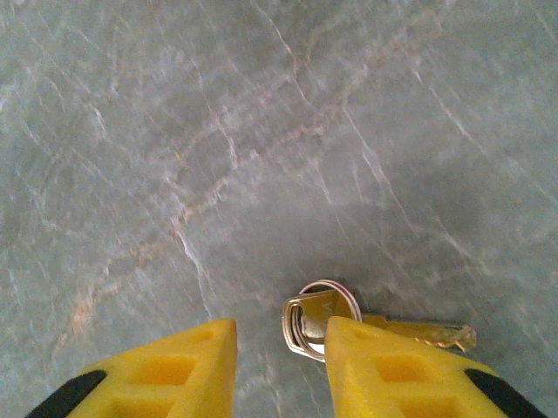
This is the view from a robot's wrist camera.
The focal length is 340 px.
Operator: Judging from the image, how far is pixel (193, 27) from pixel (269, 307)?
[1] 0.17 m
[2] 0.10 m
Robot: 2
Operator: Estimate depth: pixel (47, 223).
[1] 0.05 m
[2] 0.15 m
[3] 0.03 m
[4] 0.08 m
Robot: 2
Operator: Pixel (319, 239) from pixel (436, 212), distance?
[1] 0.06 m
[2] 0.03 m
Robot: 2
